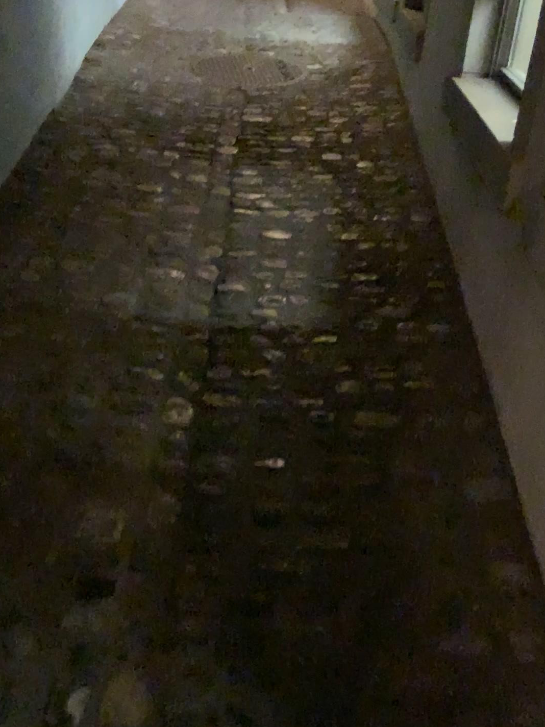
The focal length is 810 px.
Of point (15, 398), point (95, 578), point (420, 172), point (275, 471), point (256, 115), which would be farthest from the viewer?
point (256, 115)

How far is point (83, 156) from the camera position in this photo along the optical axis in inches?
135

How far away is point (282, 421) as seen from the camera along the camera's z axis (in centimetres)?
202

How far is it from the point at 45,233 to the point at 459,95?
148 centimetres

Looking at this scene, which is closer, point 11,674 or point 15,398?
point 11,674

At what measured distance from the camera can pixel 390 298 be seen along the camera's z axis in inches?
99.9

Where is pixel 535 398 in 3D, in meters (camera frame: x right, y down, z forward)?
(0.56, 0.07, 1.72)

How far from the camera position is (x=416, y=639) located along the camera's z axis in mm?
1478

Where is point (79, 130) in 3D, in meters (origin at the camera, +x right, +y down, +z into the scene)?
(-0.88, -1.06, 3.73)

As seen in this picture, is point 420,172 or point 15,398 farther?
point 420,172

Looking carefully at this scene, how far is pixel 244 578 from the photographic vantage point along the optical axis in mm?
1596

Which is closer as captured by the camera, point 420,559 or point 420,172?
point 420,559

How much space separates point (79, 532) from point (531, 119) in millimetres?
1400

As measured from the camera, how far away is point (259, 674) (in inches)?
55.6

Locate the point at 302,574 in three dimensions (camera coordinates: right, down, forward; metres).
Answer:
(0.06, 0.42, 1.60)

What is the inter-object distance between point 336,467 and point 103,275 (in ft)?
3.66

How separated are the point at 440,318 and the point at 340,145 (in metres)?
1.60

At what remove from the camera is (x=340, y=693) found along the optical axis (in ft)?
4.55

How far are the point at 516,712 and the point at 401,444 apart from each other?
72cm

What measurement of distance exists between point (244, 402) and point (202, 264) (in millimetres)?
769

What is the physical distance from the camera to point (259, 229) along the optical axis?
295 centimetres

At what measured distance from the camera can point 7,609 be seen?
1.49 meters

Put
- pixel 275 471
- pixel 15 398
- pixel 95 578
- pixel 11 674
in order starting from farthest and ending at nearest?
pixel 15 398
pixel 275 471
pixel 95 578
pixel 11 674
